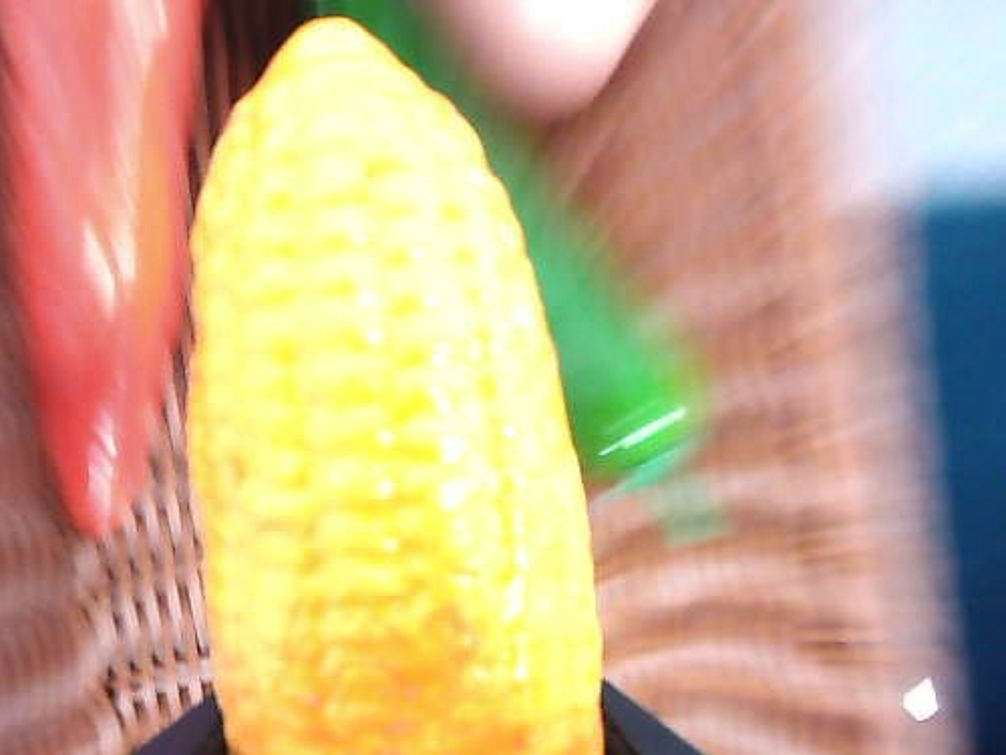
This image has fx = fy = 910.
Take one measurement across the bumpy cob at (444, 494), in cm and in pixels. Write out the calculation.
Physical size ≈ 4.2 cm
Opposite edges: (198, 521), (582, 479)
Apparent size = √((582 - 198)² + (521 - 479)²) = 386 px
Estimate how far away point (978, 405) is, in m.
0.253
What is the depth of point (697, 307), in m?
0.202
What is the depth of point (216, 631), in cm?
9.6
